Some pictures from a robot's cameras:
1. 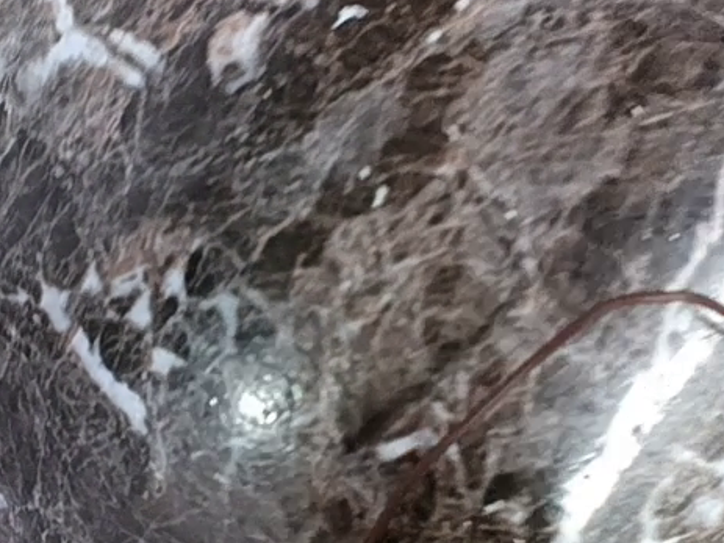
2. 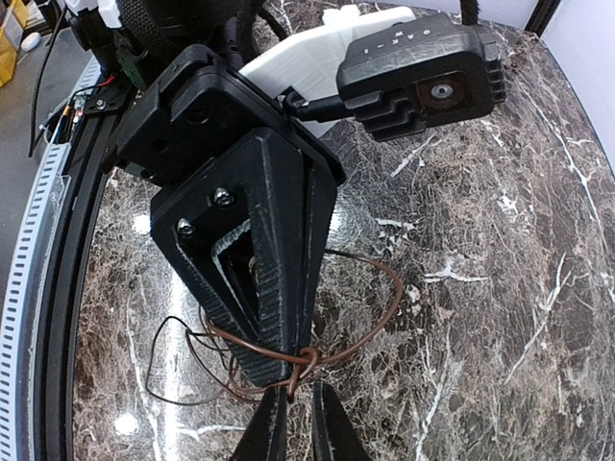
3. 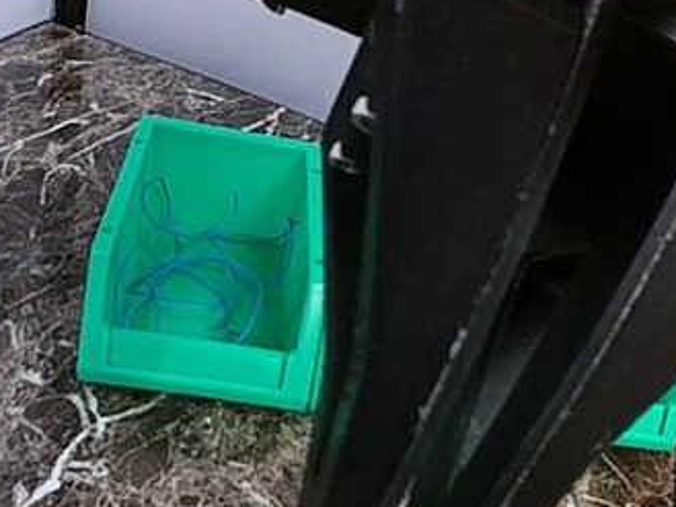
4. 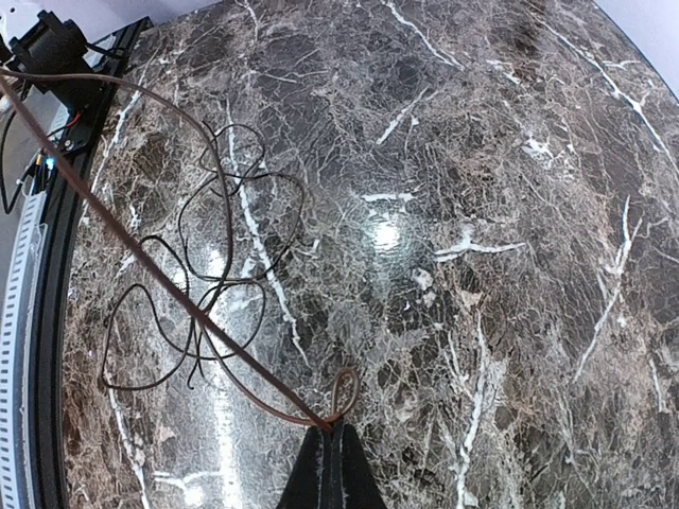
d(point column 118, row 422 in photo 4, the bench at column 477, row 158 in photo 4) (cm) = 37
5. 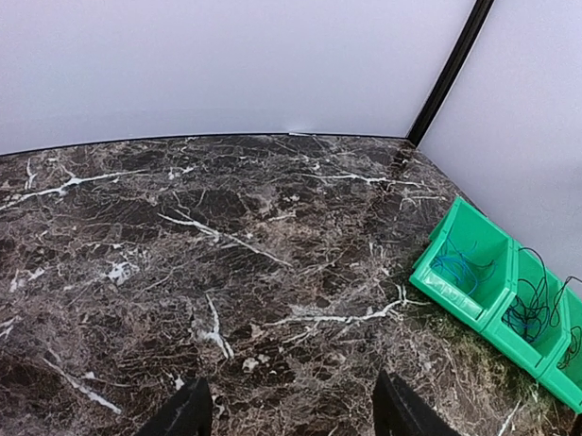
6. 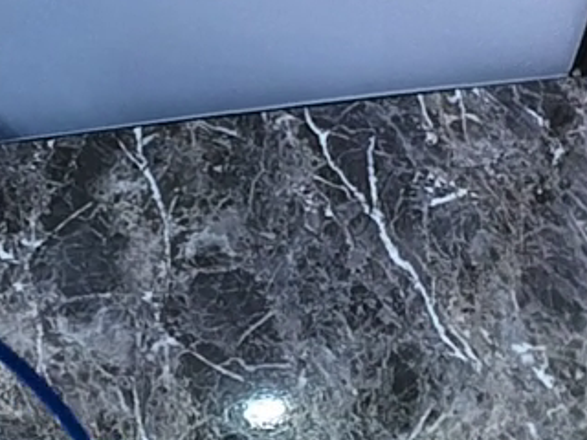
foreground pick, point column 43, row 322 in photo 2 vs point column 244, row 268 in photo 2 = point column 244, row 268 in photo 2
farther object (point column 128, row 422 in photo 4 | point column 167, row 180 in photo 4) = point column 167, row 180 in photo 4
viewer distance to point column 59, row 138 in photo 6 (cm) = 56
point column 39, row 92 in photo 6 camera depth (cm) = 58
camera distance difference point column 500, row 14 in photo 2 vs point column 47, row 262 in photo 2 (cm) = 20
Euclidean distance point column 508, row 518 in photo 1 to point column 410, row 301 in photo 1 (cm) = 5
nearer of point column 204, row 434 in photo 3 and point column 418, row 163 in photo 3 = point column 418, row 163 in photo 3
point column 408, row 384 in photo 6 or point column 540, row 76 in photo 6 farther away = point column 540, row 76 in photo 6
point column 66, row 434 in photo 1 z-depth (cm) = 10
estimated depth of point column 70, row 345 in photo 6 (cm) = 43
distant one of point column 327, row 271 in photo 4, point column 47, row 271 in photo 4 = point column 47, row 271 in photo 4
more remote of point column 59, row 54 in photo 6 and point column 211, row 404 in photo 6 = point column 59, row 54 in photo 6
